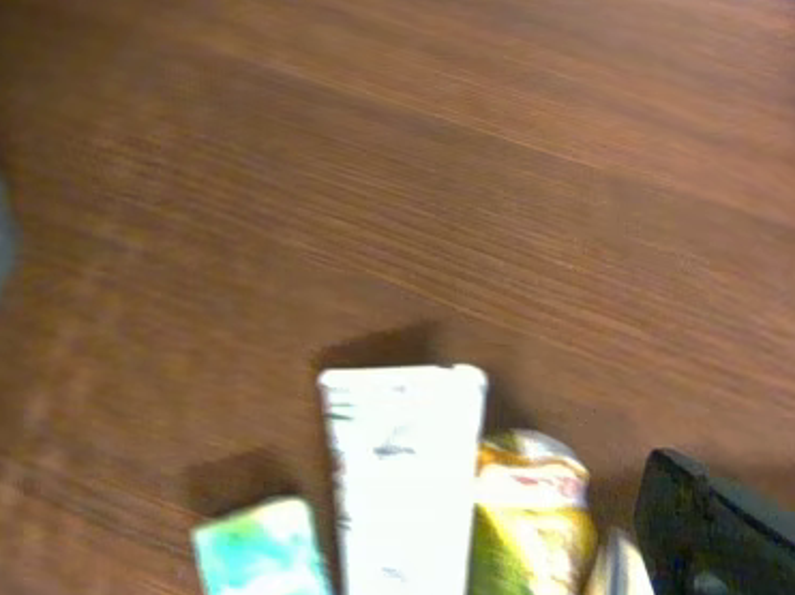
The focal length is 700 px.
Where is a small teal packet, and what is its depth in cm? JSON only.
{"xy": [262, 566], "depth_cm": 31.0}
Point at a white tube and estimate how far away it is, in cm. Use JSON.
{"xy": [406, 409], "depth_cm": 33.5}
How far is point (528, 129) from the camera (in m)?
0.401
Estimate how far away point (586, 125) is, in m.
0.400
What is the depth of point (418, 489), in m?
0.318
